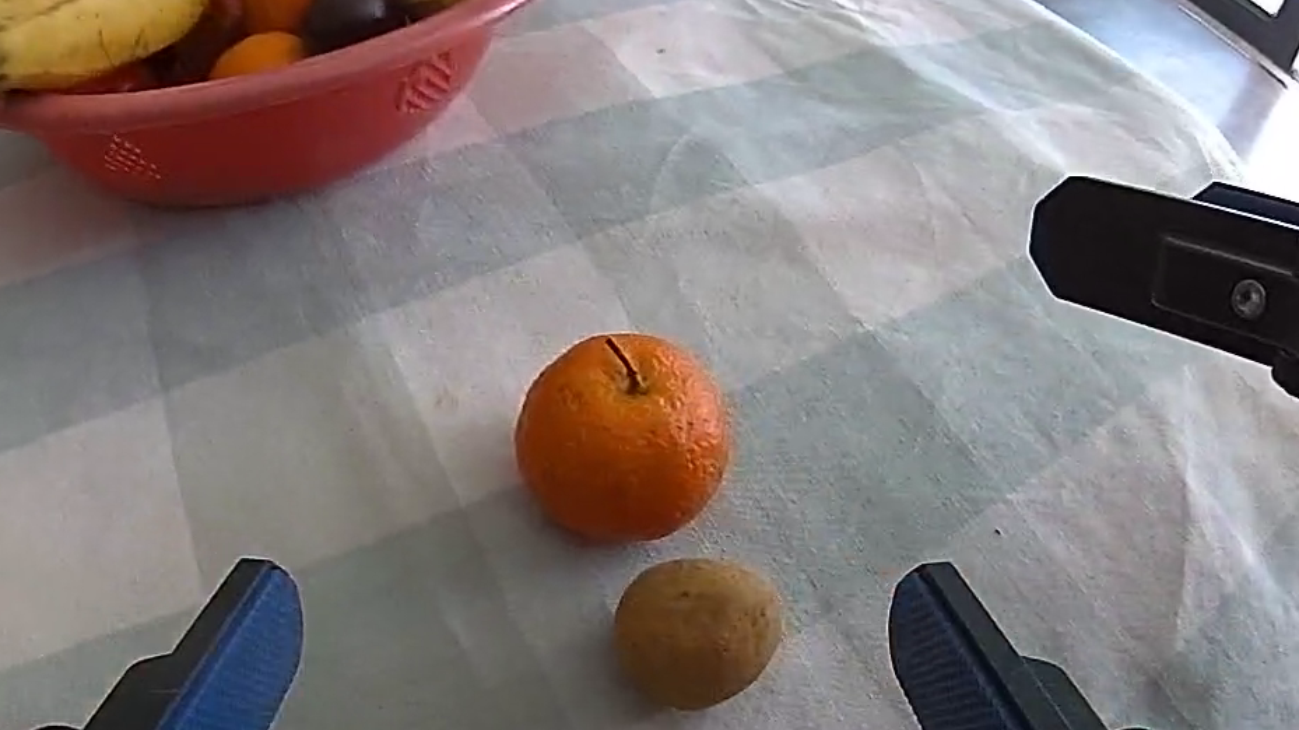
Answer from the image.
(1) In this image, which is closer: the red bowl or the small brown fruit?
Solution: The small brown fruit.
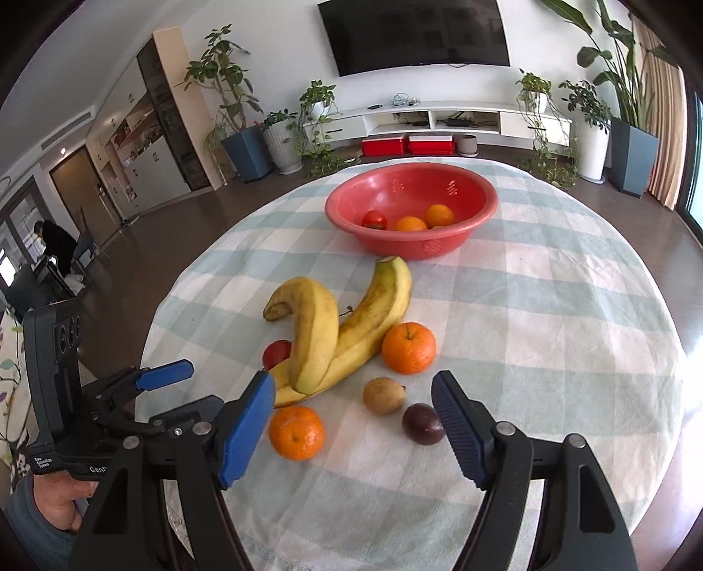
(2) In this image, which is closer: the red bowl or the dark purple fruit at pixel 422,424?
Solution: The dark purple fruit.
